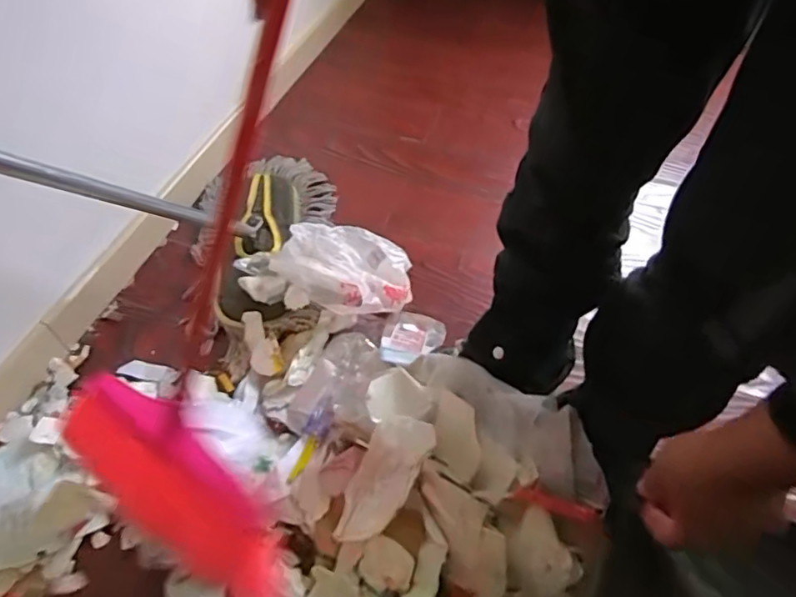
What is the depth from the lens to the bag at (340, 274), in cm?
88.4
